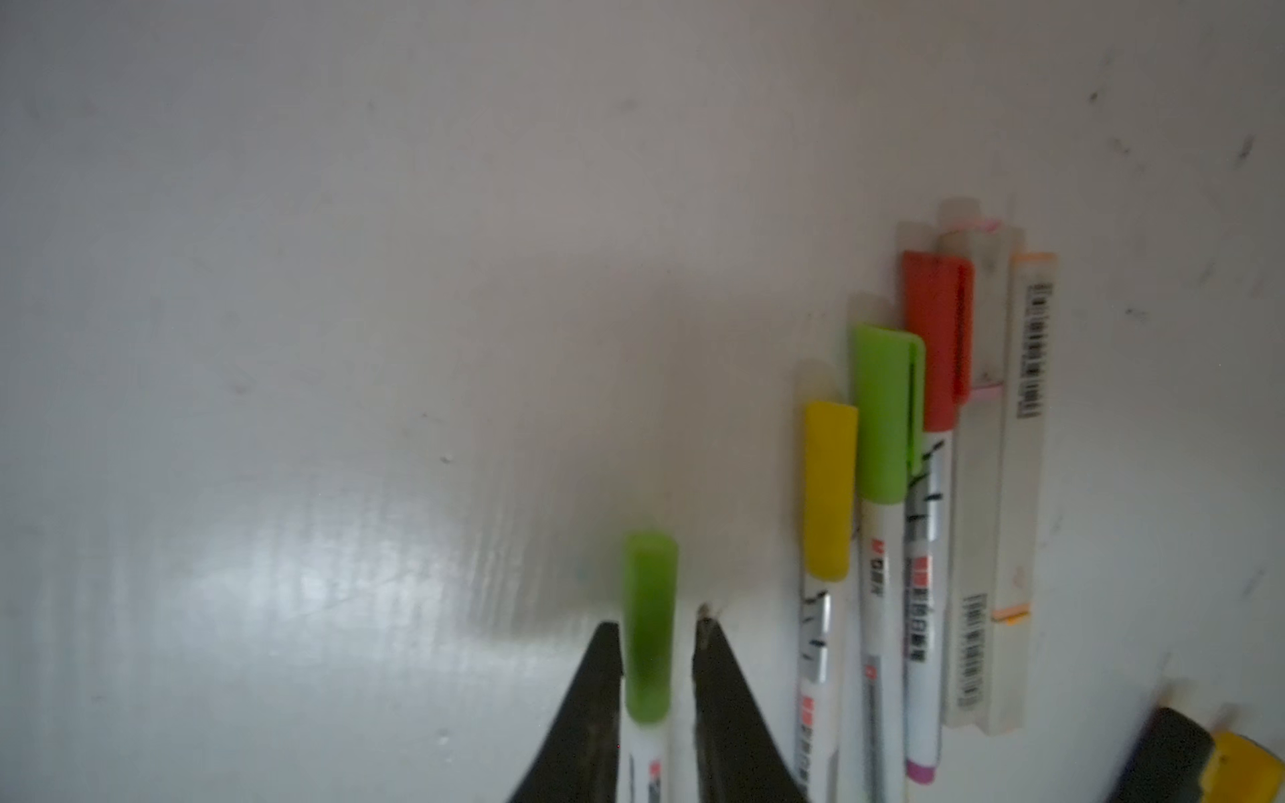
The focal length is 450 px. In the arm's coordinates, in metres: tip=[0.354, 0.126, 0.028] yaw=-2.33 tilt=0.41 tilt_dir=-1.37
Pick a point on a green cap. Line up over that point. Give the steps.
Green cap: pixel (885, 349)
Going straight down, the gripper lands at: (644, 621)
Offset right in the picture ≈ 0.057 m
Offset up in the picture ≈ 0.057 m
Picture right, in the arm's axes = (cos(yaw), sin(yaw)) = (cos(-2.33), sin(-2.33)) = (-0.688, -0.725)
Picture up, in the arm's axes = (-sin(yaw), cos(yaw)) = (0.725, -0.688)
Move = offset right × picture right + offset up × picture up = 0.057 × (-0.688, -0.725) + 0.057 × (0.725, -0.688) = (0.002, -0.081) m
Goal = tip + move = (0.354, 0.126) + (0.002, -0.081) = (0.356, 0.045) m
Length of the move = √(0.002² + (-0.081)²) = 0.081 m
Lined up before moving (within 0.02 m)? 0.081 ≥ 0.02, so no
